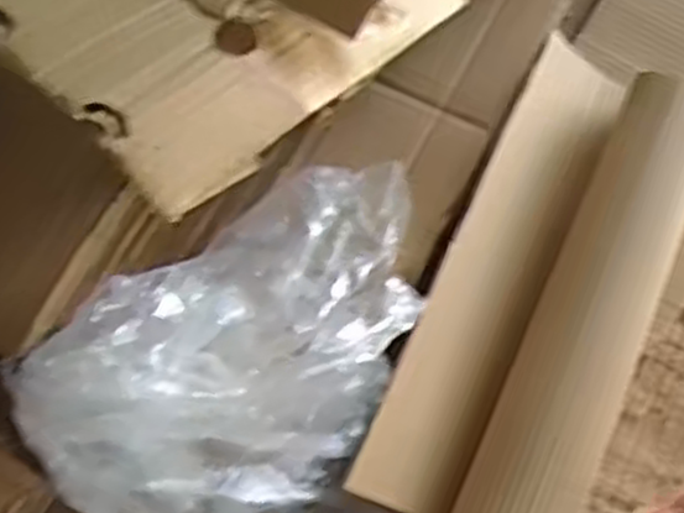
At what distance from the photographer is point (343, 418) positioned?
0.64 metres

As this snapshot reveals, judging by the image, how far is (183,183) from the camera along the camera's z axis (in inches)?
19.81

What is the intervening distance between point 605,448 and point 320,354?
0.828 ft

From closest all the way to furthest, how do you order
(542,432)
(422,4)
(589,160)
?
(422,4) < (542,432) < (589,160)

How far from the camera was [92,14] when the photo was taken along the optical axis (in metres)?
0.54

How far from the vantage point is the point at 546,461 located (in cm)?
63.6

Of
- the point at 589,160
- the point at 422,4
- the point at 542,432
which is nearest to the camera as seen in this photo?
the point at 422,4

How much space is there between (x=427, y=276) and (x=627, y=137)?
0.19 meters

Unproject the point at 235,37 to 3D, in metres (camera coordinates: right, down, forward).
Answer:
(-0.057, -0.125, 0.537)

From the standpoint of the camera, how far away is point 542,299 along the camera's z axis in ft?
2.27

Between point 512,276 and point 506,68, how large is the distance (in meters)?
0.17

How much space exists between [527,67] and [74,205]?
0.35 m

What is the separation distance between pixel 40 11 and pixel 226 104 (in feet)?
0.38

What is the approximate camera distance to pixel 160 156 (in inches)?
19.82

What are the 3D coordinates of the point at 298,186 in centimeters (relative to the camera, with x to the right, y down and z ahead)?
(-2.7, -5.1, 67.9)

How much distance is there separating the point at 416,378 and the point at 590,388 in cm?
12.5

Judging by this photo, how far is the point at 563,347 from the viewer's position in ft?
2.15

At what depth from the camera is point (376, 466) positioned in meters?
0.64

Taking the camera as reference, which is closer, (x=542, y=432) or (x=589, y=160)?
(x=542, y=432)

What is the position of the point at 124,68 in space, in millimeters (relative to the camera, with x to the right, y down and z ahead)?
(-113, -102, 521)

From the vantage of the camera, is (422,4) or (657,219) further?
(657,219)

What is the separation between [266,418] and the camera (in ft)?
1.85
